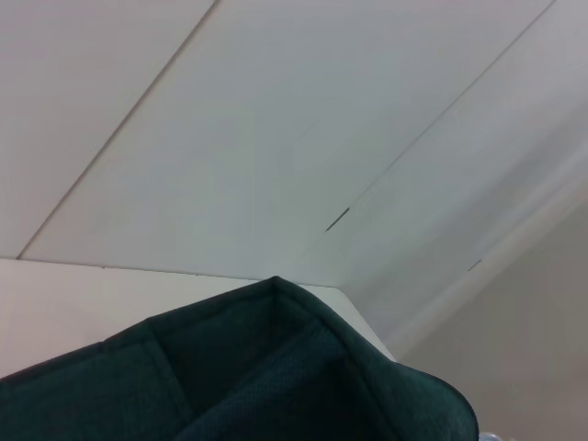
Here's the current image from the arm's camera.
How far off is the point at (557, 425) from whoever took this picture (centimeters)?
The camera is separated from the point at (557, 425) by 161.9 cm.
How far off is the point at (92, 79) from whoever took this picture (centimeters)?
The camera is separated from the point at (92, 79) by 36.2 cm.
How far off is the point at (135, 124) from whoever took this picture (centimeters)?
The camera is separated from the point at (135, 124) by 41.1 cm.
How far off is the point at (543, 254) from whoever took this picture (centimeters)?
The camera is separated from the point at (543, 254) by 166.6 cm.
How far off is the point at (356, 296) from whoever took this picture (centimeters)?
The camera is separated from the point at (356, 296) by 103.9 cm.
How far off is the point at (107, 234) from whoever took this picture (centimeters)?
The camera is separated from the point at (107, 234) by 49.1 cm.
